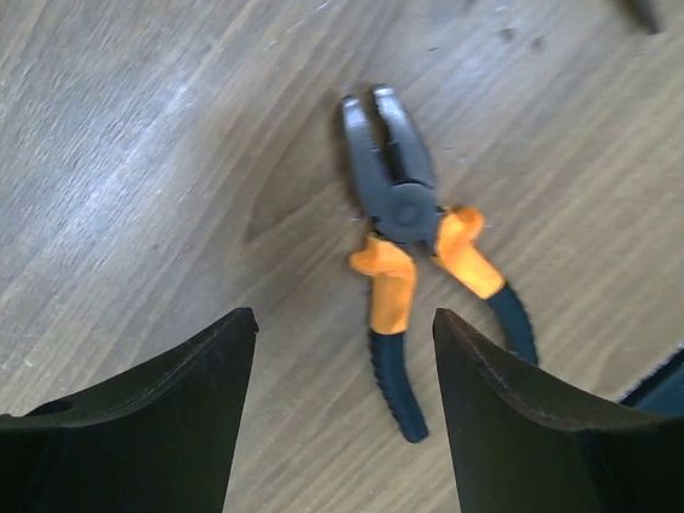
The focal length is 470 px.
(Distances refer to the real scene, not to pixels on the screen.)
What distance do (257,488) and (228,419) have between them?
0.107 metres

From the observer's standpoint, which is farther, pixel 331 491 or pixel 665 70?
pixel 331 491

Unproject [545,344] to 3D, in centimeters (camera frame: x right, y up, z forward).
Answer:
(8.8, -3.8, 19.9)

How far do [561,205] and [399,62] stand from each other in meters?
0.081

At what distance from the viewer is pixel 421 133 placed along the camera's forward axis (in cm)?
15.7

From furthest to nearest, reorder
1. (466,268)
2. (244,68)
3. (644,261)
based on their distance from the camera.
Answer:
(644,261) > (466,268) > (244,68)

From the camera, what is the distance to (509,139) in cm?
16.1

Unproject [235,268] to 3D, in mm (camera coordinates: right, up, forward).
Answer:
(-37, -4, 167)

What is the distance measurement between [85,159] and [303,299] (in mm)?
84

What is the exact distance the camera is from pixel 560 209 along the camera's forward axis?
17.4cm

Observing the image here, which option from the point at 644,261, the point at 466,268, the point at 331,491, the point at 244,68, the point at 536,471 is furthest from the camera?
the point at 331,491

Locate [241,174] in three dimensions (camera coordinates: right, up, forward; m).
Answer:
(-0.032, 0.027, 0.155)

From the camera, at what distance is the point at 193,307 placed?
0.171 meters

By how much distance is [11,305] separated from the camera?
16.3 cm

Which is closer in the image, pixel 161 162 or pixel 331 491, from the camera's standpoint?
pixel 161 162

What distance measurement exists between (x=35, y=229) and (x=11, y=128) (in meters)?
0.032

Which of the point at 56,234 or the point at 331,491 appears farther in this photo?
the point at 331,491

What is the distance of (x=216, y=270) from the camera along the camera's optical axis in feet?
0.547

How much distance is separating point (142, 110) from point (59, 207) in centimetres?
4.2

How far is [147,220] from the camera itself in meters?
0.157

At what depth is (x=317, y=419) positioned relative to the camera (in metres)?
0.198

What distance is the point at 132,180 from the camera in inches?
5.97
